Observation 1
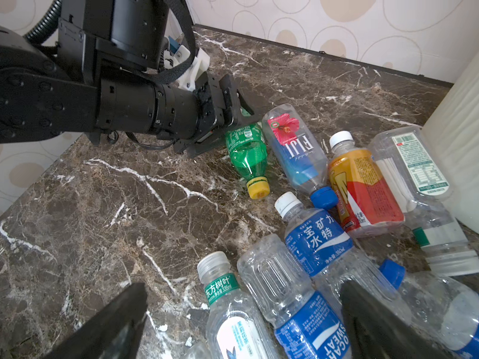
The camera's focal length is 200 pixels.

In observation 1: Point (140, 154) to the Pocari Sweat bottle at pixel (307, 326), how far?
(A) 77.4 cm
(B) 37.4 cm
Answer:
B
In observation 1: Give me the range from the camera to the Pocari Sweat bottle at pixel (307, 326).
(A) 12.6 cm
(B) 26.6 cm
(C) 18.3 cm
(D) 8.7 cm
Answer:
C
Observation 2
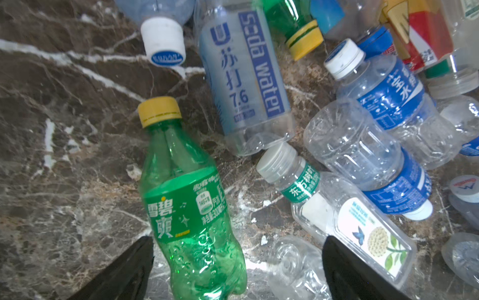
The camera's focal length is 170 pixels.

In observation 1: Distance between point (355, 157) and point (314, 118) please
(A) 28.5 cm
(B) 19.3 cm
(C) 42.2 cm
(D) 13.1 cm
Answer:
D
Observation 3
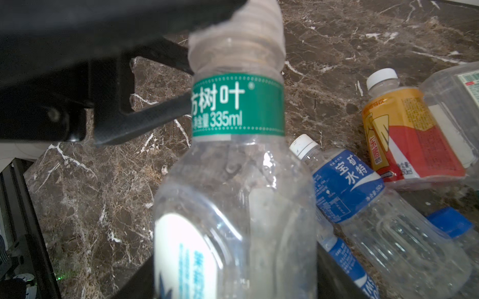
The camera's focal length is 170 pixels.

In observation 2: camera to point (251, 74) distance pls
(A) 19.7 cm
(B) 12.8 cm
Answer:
B
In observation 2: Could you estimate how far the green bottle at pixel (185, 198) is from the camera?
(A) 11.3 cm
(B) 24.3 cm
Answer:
A
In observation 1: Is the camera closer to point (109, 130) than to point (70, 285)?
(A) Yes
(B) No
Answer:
A
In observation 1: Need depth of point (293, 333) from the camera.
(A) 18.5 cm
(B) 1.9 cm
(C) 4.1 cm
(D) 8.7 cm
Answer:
A
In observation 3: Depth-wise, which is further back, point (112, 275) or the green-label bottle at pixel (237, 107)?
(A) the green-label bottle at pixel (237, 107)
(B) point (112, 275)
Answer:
B
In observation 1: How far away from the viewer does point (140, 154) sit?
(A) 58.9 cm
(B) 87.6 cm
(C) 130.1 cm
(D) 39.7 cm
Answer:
D
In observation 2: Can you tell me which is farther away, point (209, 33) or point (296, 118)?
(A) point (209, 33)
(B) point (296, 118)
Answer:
B
